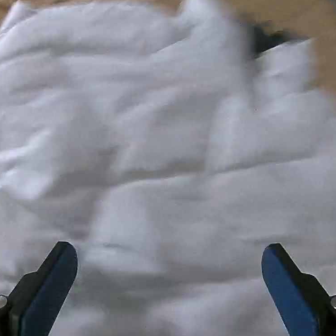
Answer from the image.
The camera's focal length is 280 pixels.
[INFO] relative depth the spot at pixel x=2, y=3 wrt the white quilted jacket near x=129, y=138 (meters): 0.037
[INFO] relative depth the spot at pixel x=95, y=190 wrt the spot at pixel x=281, y=280 (meters): 0.064
[INFO] relative depth the spot at pixel x=111, y=115 wrt the spot at pixel x=280, y=271 (meters): 0.085
[INFO] relative depth the spot at pixel x=38, y=215 wrt the spot at pixel x=17, y=318 (meters): 0.074
[INFO] the spot at pixel x=280, y=271–the white quilted jacket near x=129, y=138 distance (meters): 0.117
[INFO] line length the spot at pixel x=38, y=215 to the spot at pixel x=17, y=318 (meters): 0.081
